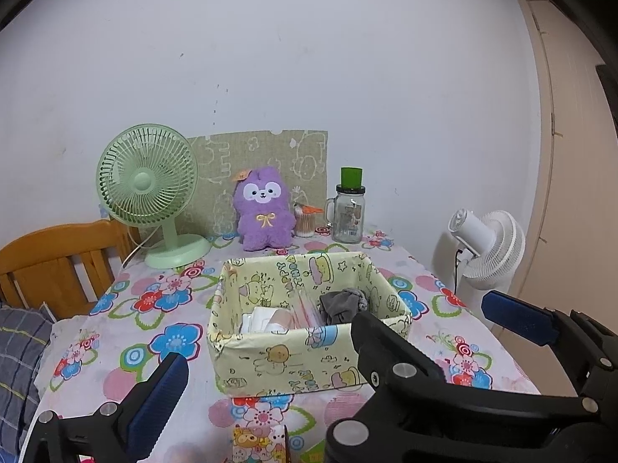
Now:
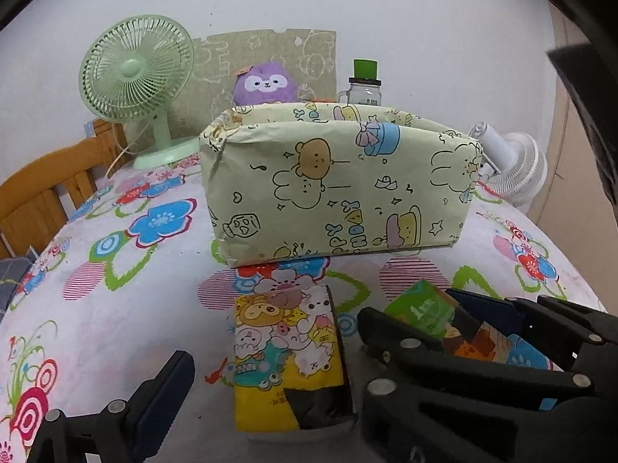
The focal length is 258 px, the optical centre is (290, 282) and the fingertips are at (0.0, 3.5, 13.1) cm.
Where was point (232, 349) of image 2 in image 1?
[230, 456]
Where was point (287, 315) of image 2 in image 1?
[261, 441]
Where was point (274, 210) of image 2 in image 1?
[255, 376]
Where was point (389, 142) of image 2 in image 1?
[329, 339]
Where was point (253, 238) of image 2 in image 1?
[242, 388]
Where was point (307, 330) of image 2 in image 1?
[271, 450]
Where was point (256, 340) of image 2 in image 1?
[243, 454]
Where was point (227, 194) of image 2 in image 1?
[226, 369]
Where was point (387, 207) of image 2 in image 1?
[331, 370]
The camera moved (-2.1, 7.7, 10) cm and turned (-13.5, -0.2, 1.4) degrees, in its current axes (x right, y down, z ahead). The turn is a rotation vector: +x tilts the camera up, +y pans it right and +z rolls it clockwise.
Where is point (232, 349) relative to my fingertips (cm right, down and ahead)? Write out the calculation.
Match in image 1: (230, 456)
Lens distortion: too large to triangulate
Depth by eye ≈ 13.7 cm
Right of the camera ≈ -3.2 cm
Down from the camera ≈ 3.7 cm
Offset = (right, down, depth) - fingertips = (-3.2, 3.7, 13.7) - (0.0, 3.5, 13.1) = (-3.2, 0.2, 0.6) cm
Between the fingers? maybe
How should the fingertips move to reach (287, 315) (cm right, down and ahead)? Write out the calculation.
Match in image 1: (261, 441)
Lens distortion: too large to triangulate
Depth by eye ≈ 12.3 cm
Right of the camera = (x - centre x) × depth / focal length = (287 - 290) × 12.3 / 258 = -0.1 cm
Down from the camera = (y - centre y) × depth / focal length = (315 - 282) × 12.3 / 258 = 1.6 cm
Offset = (right, down, depth) - fingertips = (-0.1, 1.6, 12.3) - (0.0, 3.5, 13.1) = (-0.1, -1.9, -0.8) cm
Between the fingers? no
